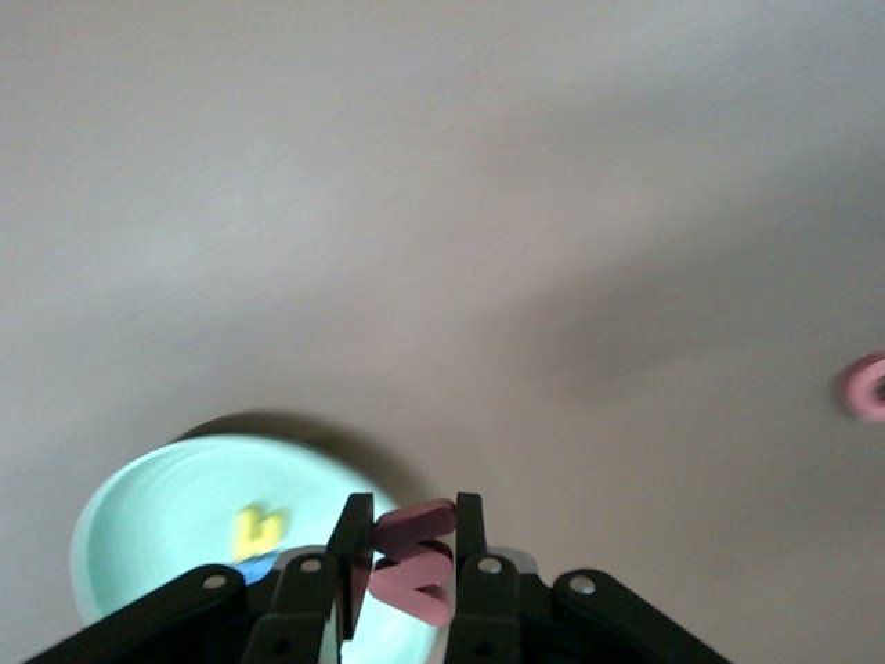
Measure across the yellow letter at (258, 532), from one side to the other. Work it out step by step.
True size ~ 2.9 cm
Edges: (254, 555), (263, 507)
Size in pixels = sqrt((263 - 254)**2 + (555 - 507)**2) = 49 px
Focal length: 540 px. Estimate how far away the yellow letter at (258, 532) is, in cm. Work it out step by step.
Distance = focal length * true size / size in pixels = 540 * 2.9 / 49 = 32.0 cm
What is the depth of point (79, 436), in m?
0.300
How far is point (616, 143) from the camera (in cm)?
23.5
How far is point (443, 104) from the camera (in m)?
0.235
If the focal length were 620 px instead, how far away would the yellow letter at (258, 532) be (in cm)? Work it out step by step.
Distance = focal length * true size / size in pixels = 620 * 2.9 / 49 = 36.7 cm
